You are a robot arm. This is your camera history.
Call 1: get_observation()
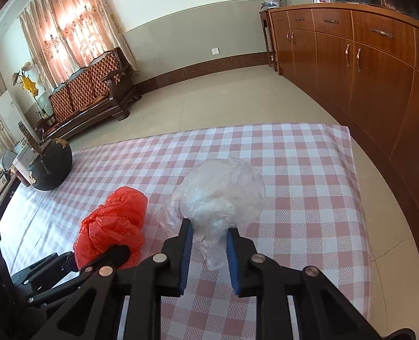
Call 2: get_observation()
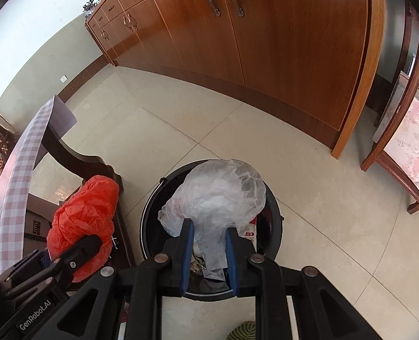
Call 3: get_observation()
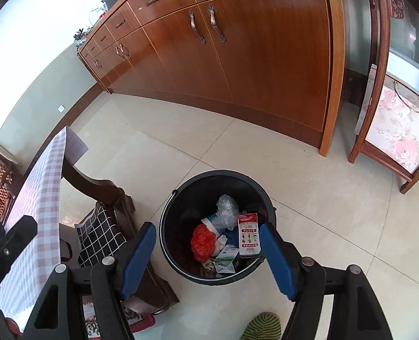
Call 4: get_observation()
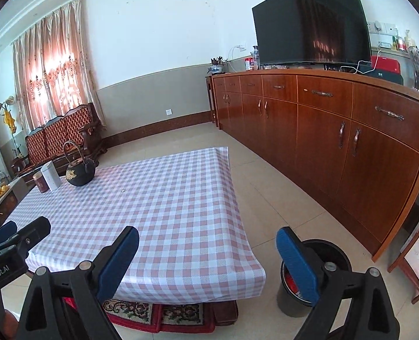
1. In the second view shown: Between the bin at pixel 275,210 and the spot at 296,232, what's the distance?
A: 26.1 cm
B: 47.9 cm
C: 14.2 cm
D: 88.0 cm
A
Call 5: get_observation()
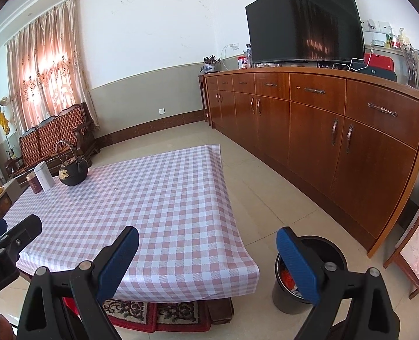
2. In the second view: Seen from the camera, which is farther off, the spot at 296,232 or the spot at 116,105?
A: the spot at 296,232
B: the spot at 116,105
B
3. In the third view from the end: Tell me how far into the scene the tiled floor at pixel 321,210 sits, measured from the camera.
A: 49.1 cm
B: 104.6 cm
A
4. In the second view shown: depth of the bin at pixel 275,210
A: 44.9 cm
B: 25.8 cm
B
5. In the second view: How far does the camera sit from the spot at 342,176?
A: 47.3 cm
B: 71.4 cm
A
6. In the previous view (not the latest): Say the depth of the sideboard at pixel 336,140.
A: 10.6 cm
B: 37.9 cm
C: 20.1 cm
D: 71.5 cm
D
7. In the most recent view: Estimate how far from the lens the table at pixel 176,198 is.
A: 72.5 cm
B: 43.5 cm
B
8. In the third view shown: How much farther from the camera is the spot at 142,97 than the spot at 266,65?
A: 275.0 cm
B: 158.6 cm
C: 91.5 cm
C
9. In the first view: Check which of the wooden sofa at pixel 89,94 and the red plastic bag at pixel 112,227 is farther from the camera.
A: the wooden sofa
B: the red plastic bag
A
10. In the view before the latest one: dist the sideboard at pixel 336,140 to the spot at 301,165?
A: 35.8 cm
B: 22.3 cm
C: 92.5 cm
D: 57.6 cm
A
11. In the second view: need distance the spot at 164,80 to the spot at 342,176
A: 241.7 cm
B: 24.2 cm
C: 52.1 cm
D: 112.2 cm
D
